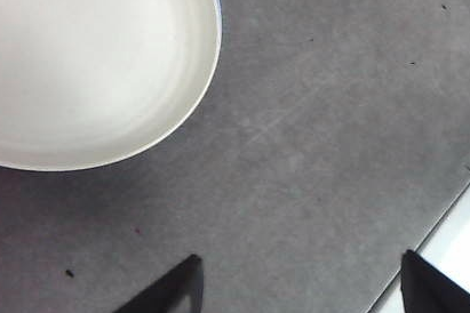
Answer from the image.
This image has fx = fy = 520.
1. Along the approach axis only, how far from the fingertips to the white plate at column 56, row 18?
0.211 metres
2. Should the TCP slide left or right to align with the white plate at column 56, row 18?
Left
